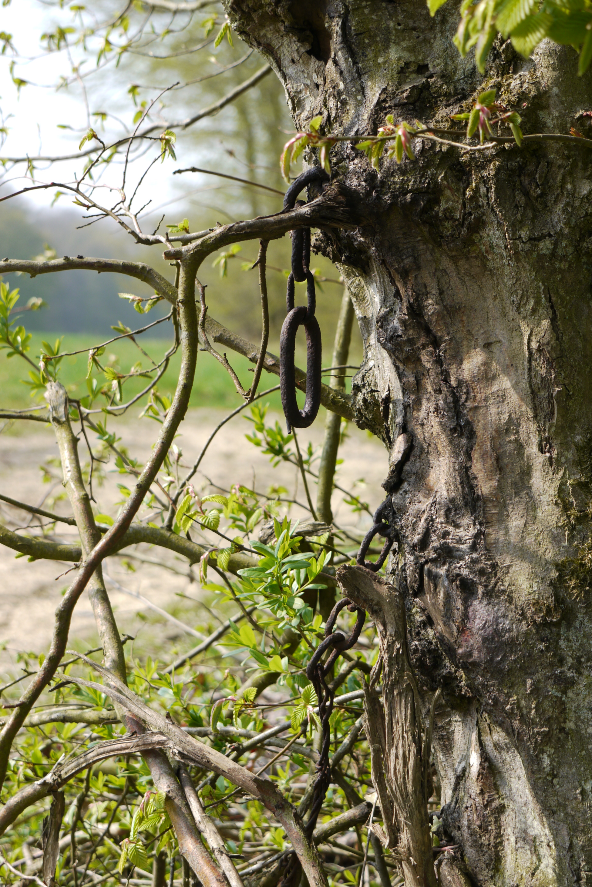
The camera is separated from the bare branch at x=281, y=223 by 29 in.
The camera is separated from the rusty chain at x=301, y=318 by 31 in.
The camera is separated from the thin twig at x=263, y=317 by 36 in.
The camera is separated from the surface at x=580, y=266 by 29 in.
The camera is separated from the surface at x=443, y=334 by 31 in.
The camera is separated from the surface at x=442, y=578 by 30 in.
